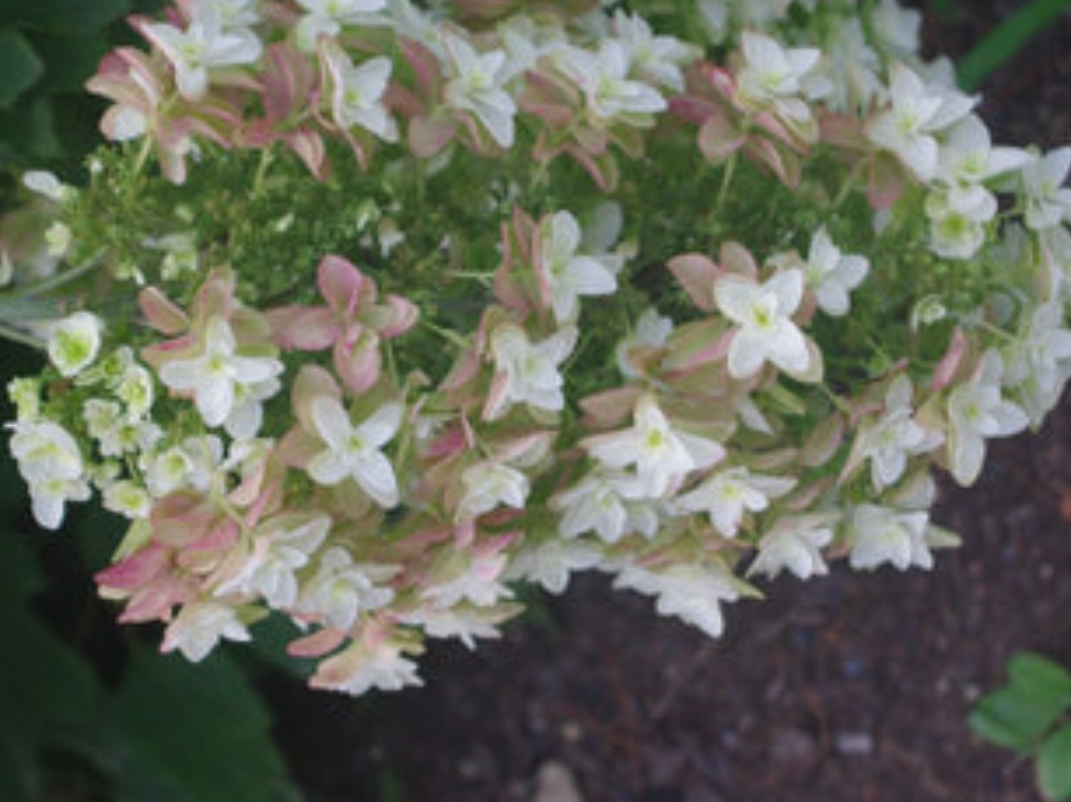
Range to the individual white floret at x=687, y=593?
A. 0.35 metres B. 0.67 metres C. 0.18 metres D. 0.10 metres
B.
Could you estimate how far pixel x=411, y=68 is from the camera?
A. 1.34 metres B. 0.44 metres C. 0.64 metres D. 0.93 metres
C.
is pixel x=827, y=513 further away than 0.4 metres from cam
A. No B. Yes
B.
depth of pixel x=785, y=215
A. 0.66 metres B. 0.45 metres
A.
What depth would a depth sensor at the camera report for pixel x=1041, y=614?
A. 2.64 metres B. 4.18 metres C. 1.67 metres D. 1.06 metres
D.
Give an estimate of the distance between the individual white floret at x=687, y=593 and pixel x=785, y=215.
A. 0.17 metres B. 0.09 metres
B.
